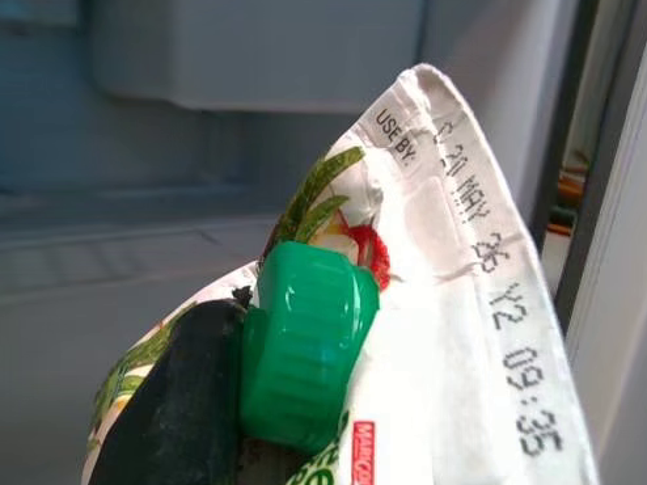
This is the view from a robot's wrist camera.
How long is the green cap please? (Unit: cm)

~2.7 cm

Along the viewing direction, how far away is the green cap? (Unit: cm)

~7.0 cm

